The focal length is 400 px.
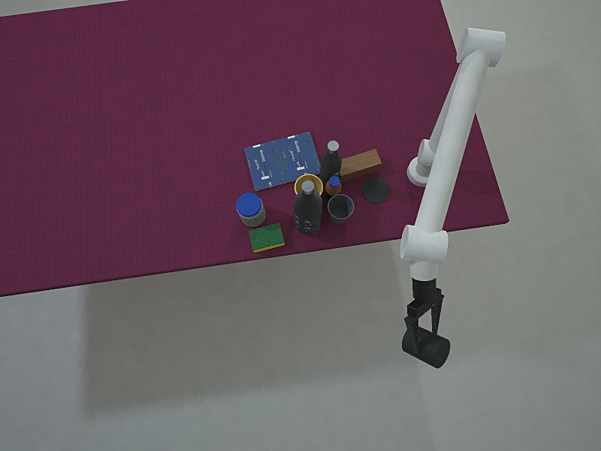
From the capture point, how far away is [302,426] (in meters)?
1.917

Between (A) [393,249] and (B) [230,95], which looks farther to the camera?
(A) [393,249]

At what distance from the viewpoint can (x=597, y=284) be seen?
2085 mm

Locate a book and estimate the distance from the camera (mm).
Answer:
(282, 161), 1274 mm

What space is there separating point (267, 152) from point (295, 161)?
0.323 feet

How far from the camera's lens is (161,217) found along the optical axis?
124.1 cm

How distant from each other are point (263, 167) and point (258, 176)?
0.034 meters

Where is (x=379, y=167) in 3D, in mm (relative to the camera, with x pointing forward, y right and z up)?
(1257, 251, 182)

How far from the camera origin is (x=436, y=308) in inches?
35.73

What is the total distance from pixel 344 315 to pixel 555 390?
3.550 ft

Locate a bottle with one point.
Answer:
(308, 209)

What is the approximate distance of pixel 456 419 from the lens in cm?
191.3

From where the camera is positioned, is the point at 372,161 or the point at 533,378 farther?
the point at 533,378

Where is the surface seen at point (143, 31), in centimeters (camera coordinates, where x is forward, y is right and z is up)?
(145.1, -57.6, 70.8)

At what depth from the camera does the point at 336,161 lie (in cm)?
110.0

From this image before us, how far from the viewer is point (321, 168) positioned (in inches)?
45.20

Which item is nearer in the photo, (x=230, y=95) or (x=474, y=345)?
(x=230, y=95)

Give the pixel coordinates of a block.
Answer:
(360, 164)

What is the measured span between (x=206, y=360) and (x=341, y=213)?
4.015 ft

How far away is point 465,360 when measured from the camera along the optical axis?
6.526 feet
